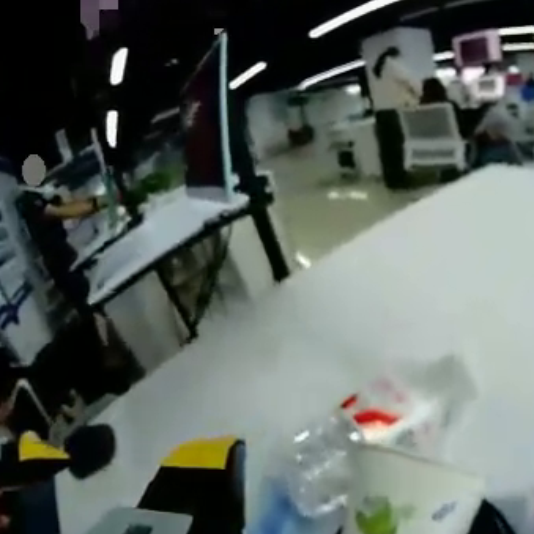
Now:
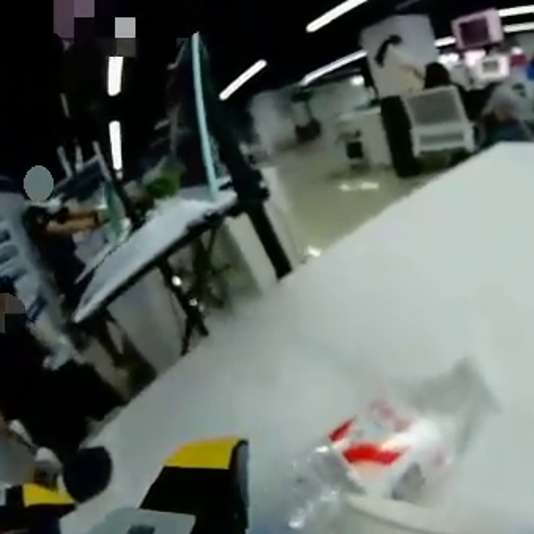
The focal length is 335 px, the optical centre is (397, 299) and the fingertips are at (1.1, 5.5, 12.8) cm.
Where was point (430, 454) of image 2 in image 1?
[422, 423]
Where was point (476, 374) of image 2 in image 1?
[461, 368]
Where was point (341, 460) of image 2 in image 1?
[348, 423]
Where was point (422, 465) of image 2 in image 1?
[416, 431]
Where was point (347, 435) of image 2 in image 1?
[353, 404]
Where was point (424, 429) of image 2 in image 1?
[418, 402]
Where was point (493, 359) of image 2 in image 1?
[476, 357]
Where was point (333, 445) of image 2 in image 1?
[342, 412]
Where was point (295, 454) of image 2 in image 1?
[298, 430]
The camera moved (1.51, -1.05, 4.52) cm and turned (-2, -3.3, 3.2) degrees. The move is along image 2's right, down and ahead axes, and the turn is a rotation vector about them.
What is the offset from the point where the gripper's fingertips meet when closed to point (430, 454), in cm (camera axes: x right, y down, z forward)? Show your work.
Same point in image 1: (422, 423)
Lens distortion: too large to triangulate
Depth by eye: about 16.5 cm
Right of the camera: about 1.8 cm
Down from the camera: about 8.3 cm
Offset = (right, down, depth) - fingertips = (1.8, 8.3, 16.5) - (1.1, 5.5, 12.8) = (0.7, 2.8, 3.7) cm
If I closed now, would that point be between the fingertips? no
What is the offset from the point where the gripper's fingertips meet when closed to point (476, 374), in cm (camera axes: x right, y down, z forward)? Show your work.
Same point in image 1: (461, 368)
Lens distortion: too large to triangulate
Depth by eye: about 22.1 cm
Right of the camera: about 5.4 cm
Down from the camera: about 5.2 cm
Offset = (right, down, depth) - fingertips = (5.4, 5.2, 22.1) - (1.1, 5.5, 12.8) = (4.3, -0.3, 9.3) cm
If I closed now, would that point be between the fingertips? no
